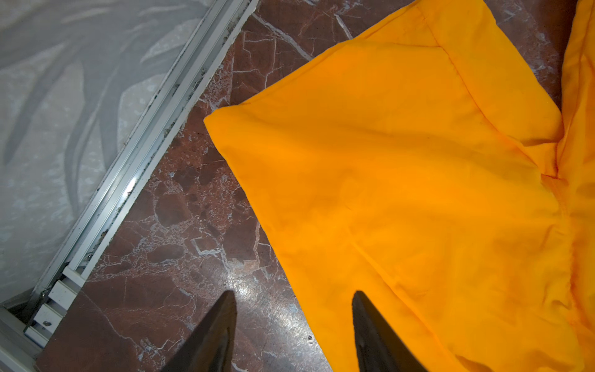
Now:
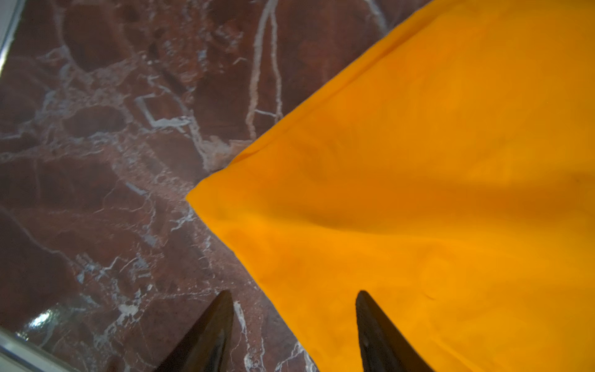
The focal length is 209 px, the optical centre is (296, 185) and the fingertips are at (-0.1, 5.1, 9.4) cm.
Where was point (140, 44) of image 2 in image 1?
[197, 211]
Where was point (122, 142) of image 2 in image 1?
[180, 264]
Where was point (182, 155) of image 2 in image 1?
[215, 270]
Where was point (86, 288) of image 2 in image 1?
[143, 364]
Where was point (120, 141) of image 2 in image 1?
[179, 264]
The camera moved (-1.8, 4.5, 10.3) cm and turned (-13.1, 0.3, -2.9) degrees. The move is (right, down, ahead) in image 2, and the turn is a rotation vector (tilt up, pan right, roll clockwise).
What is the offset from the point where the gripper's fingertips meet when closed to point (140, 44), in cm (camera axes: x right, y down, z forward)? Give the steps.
Same point in image 1: (197, 211)
Lens distortion: small, but non-square pixels can throw off triangulation
Estimated depth: about 11.8 cm
Right of the camera: about -8.8 cm
Down from the camera: about -7.5 cm
Offset = (right, down, depth) - fingertips = (-8.8, -7.5, 11.8) - (-0.1, 5.1, 9.4) = (-8.7, -12.6, 2.4) cm
Between the fingers? no
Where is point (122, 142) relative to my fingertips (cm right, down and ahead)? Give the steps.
Same point in image 1: (180, 264)
Lens distortion: small, but non-square pixels can throw off triangulation
Estimated depth: about 12.9 cm
Right of the camera: about -10.8 cm
Down from the camera: about -2.5 cm
Offset = (right, down, depth) - fingertips = (-10.8, -2.5, 12.9) - (-0.1, 5.1, 9.4) = (-10.7, -7.6, 3.5) cm
Between the fingers? no
